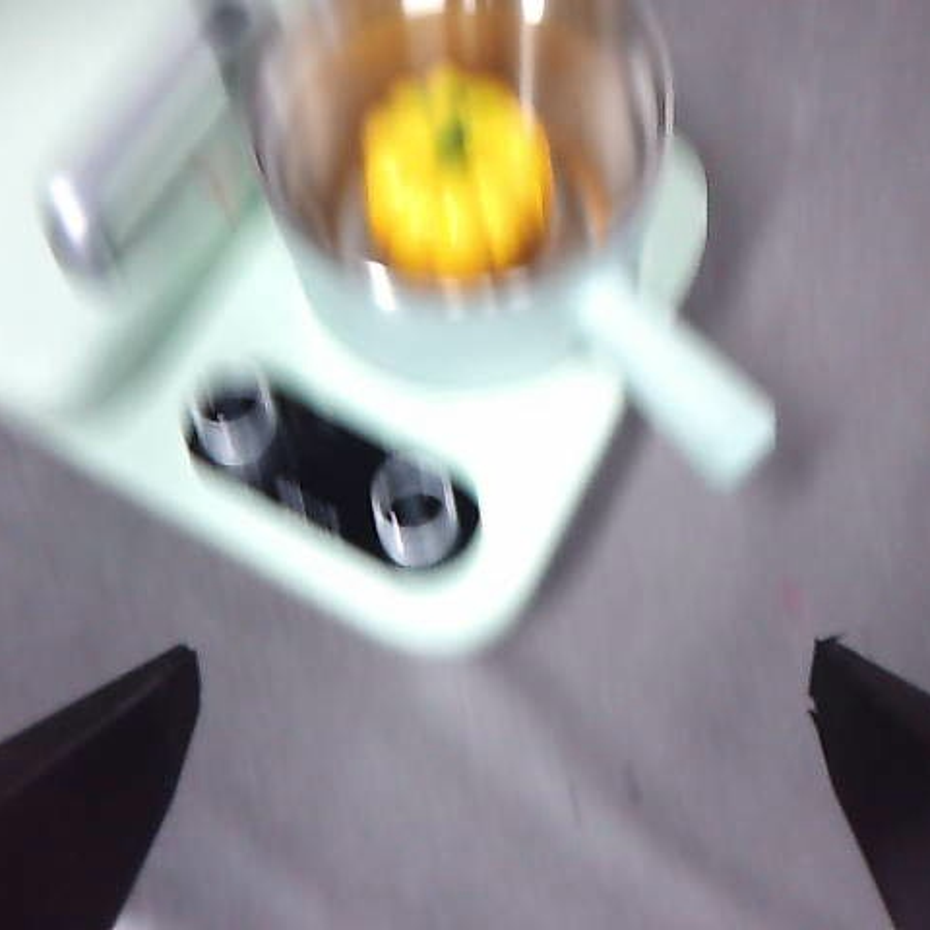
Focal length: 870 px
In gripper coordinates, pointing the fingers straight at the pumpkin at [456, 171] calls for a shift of 2 centimeters left and 5 centimeters up.
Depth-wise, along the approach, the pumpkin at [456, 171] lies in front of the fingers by 27 centimeters.
